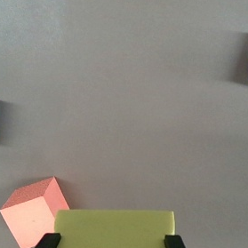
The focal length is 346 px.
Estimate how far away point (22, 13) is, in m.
0.417
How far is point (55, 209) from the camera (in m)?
0.440
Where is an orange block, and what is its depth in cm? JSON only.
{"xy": [34, 212], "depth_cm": 42.3}
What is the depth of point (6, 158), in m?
0.468
